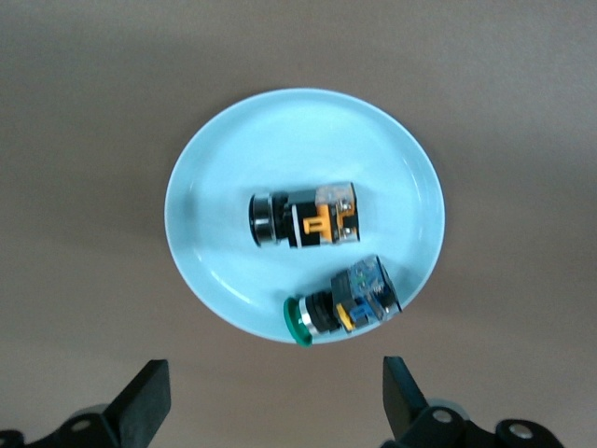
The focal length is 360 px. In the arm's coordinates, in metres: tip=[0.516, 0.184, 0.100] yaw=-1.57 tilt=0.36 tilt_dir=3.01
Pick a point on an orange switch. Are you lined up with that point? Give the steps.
Orange switch: pixel (308, 222)
Where the gripper would land: (293, 246)
Gap right in the picture ≈ 0.012 m
Gap up in the picture ≈ 0.035 m
Picture right, in the arm's axes = (cos(yaw), sin(yaw)) = (cos(-1.57), sin(-1.57)) = (0.001, -1.000)
Picture up, in the arm's axes = (-sin(yaw), cos(yaw)) = (1.000, 0.001)
Move = gap right × picture right + gap up × picture up = 0.012 × (0.001, -1.000) + 0.035 × (1.000, 0.001) = (0.035, -0.012) m
Target = tip + move = (0.516, 0.184) + (0.035, -0.012) = (0.551, 0.172) m
Distance to move = √(0.035² + (-0.012)²) = 0.037 m
Lined up (within 0.02 m)? 0.037 ≥ 0.02, so no
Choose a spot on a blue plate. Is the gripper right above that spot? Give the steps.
Blue plate: pixel (223, 158)
Where the gripper would land: (293, 246)
Gap right in the picture ≈ -0.046 m
Gap up in the picture ≈ 0.066 m
Picture right, in the arm's axes = (cos(yaw), sin(yaw)) = (cos(-1.57), sin(-1.57)) = (0.001, -1.000)
Picture up, in the arm's axes = (-sin(yaw), cos(yaw)) = (1.000, 0.001)
Move = gap right × picture right + gap up × picture up = -0.046 × (0.001, -1.000) + 0.066 × (1.000, 0.001) = (0.066, 0.046) m
Target = tip + move = (0.516, 0.184) + (0.066, 0.046) = (0.582, 0.230) m
Distance to move = √(0.066² + 0.046²) = 0.080 m
Lined up (within 0.02 m)? 0.080 ≥ 0.02, so no
